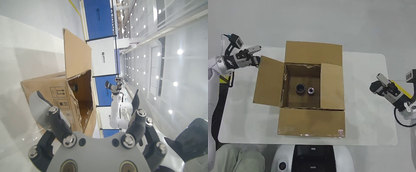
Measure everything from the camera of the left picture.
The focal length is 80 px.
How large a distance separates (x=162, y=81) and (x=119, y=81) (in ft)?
17.226

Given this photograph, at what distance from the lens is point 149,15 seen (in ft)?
13.539

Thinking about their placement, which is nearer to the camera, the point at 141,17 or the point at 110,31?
the point at 110,31

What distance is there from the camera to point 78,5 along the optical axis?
235.0 cm

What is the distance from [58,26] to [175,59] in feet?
16.513

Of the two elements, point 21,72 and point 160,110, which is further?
point 160,110

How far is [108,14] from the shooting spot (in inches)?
100.07

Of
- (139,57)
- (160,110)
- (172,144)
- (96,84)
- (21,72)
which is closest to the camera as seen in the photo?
(21,72)

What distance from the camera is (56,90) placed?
0.722 ft

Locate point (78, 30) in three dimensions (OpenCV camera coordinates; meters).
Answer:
(-0.635, -1.760, 2.351)

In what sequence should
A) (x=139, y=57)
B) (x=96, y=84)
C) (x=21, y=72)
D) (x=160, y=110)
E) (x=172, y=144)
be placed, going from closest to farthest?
(x=21, y=72) < (x=172, y=144) < (x=96, y=84) < (x=160, y=110) < (x=139, y=57)

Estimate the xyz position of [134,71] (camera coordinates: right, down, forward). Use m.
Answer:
(3.265, -1.485, 7.094)

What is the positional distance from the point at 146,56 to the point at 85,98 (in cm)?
655.7

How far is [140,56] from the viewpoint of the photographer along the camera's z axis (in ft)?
19.892

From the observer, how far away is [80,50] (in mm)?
276

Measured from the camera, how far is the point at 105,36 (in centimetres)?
277.4

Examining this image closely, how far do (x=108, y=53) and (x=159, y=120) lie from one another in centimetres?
499.5

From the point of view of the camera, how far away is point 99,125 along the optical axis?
13.034 ft

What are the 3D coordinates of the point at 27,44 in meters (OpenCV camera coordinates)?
(-0.251, -0.150, 0.251)

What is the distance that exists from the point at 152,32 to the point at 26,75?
19.933ft

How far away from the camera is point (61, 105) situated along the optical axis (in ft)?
0.768

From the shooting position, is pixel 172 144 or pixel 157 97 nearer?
pixel 172 144

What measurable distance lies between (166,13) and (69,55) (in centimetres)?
573.2
